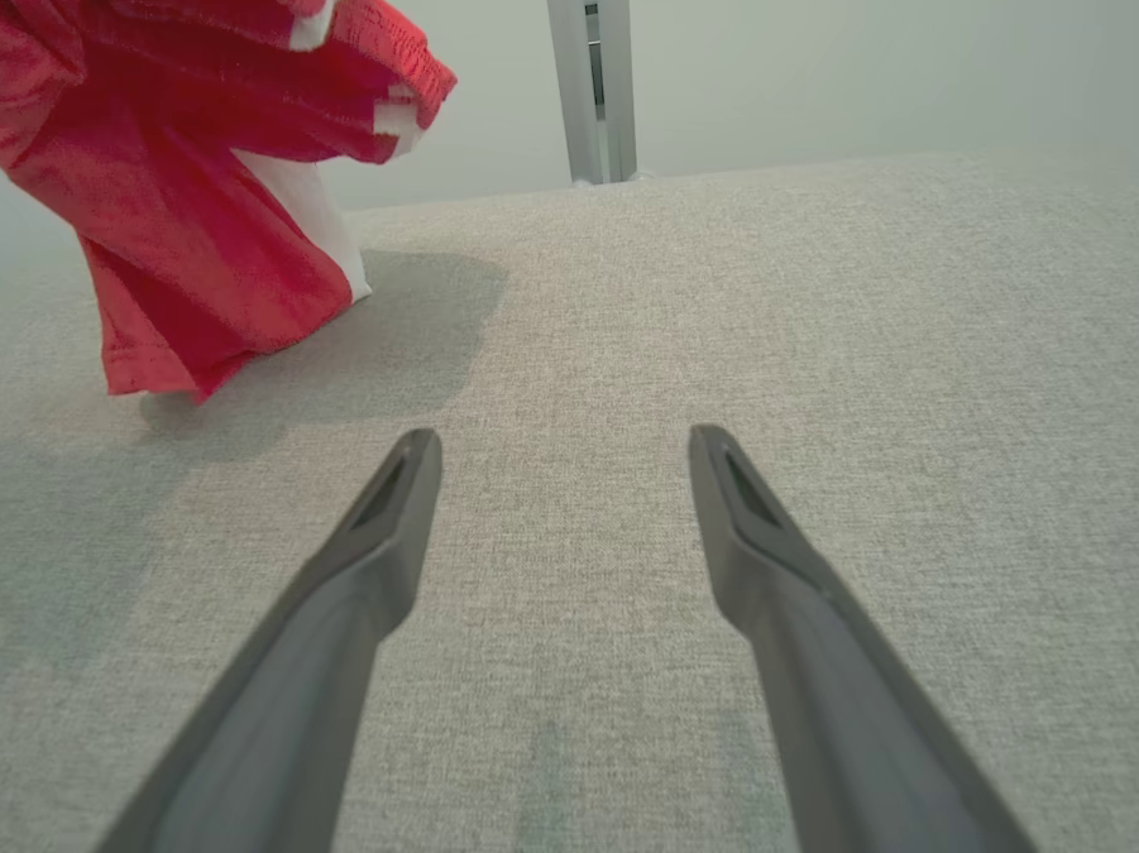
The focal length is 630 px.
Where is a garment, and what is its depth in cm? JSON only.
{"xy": [163, 58], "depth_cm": 20.1}
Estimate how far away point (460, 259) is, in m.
0.346
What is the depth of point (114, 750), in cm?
17.5
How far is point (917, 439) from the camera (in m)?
0.210
